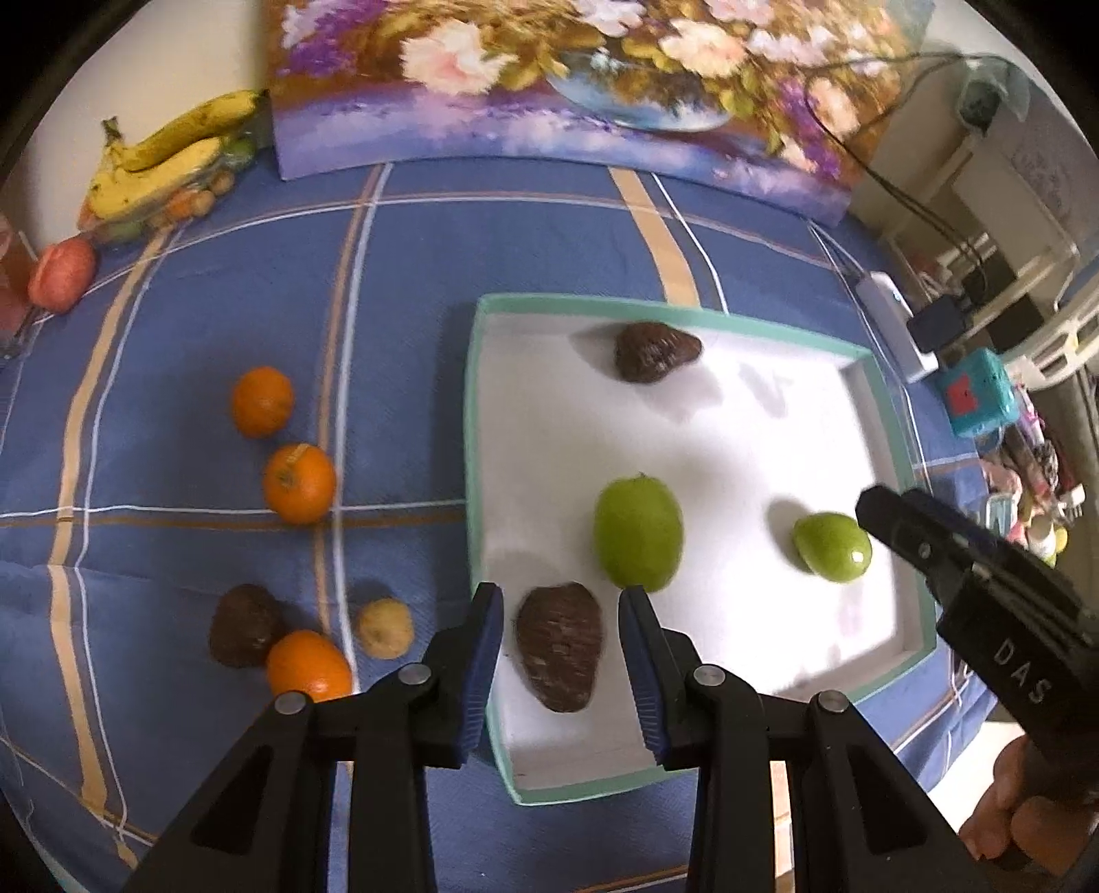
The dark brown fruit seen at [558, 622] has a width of 0.032 metres.
